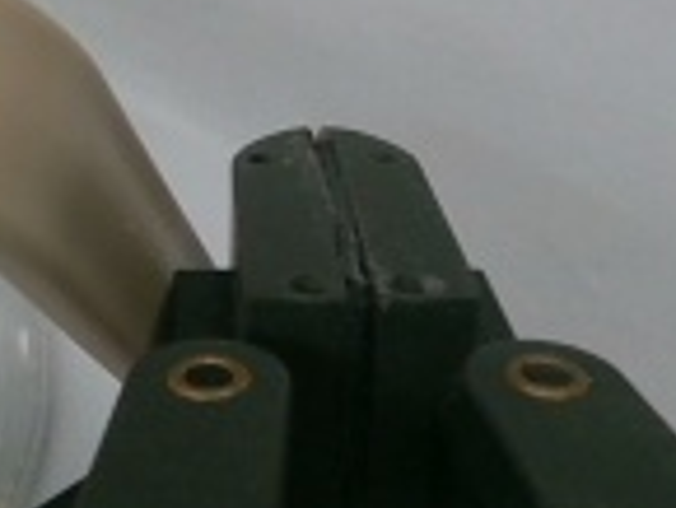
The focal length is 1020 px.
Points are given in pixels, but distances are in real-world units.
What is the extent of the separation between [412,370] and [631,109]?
8.8cm

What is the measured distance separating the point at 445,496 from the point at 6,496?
7.5 centimetres

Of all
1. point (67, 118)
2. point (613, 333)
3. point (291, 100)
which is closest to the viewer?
point (67, 118)

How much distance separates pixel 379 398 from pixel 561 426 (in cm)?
1.5

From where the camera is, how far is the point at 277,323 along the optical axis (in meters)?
0.08

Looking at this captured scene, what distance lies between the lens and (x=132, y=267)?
6.9 centimetres

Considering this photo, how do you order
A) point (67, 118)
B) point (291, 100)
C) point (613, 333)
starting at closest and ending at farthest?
point (67, 118)
point (613, 333)
point (291, 100)

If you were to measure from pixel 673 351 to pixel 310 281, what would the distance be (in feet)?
0.24

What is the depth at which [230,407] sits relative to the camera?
0.07 m

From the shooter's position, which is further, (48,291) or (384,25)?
(384,25)

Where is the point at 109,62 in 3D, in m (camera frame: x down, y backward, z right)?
(-0.032, -0.165, -0.039)

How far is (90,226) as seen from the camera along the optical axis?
0.06 m

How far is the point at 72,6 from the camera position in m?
0.17

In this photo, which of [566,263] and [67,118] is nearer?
[67,118]

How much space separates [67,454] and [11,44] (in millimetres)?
87

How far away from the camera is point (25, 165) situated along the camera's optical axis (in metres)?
0.06

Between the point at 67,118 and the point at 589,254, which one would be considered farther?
the point at 589,254

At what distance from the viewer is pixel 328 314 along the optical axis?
76 mm

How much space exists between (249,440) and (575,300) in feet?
0.28

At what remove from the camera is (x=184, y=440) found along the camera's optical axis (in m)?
0.06

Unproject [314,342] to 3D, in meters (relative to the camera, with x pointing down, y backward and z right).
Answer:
(0.007, -0.077, -0.002)

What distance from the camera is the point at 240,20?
166 millimetres

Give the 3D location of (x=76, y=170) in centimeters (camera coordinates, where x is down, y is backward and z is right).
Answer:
(-0.5, -5.9, -1.6)
